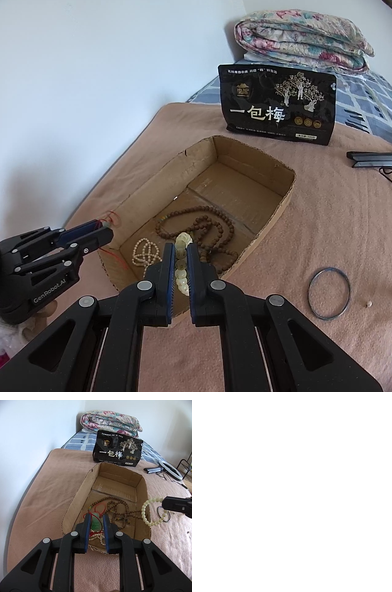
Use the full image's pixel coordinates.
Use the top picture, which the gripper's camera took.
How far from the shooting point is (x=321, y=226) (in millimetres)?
231

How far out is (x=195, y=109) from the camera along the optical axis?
495 millimetres

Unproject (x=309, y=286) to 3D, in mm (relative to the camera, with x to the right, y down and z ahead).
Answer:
(146, 111, 189)

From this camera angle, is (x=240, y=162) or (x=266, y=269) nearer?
(x=266, y=269)

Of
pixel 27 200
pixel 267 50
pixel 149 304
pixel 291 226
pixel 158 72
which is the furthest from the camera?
pixel 267 50

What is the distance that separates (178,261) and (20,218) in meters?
0.38

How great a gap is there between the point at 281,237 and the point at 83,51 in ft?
1.73

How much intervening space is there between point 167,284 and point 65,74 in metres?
0.43

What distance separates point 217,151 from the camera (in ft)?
1.11

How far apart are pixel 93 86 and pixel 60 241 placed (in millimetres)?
362

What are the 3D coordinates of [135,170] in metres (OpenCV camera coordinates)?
(-0.135, -0.058, 0.405)

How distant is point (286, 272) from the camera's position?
8.25 inches

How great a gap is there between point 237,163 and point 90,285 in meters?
0.33

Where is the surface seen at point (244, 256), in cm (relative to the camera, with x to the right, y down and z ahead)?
(5.5, 6.8, 20.1)

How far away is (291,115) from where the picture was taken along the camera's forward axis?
0.31m

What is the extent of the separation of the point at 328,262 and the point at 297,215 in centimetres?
8.5

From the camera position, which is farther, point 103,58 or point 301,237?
point 103,58

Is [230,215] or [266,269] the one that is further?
[230,215]

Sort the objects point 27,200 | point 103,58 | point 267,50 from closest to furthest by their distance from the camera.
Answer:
point 27,200
point 103,58
point 267,50

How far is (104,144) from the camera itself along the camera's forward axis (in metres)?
0.41

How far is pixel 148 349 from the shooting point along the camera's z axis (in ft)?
0.60

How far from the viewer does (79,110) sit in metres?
0.33

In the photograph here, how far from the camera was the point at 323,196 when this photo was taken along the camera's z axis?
0.26m
